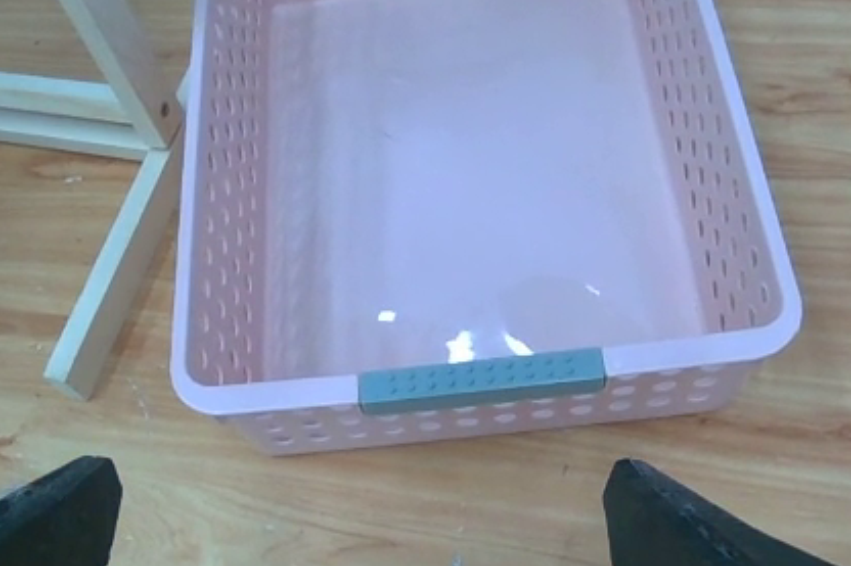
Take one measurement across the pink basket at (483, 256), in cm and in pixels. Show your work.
Physical span ≈ 21.1 cm
Opposite edges: (187, 166), (759, 166)
Apparent span = 759 - 187 = 572 px
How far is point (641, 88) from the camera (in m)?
0.427
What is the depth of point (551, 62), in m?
0.442
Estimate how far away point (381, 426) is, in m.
0.334
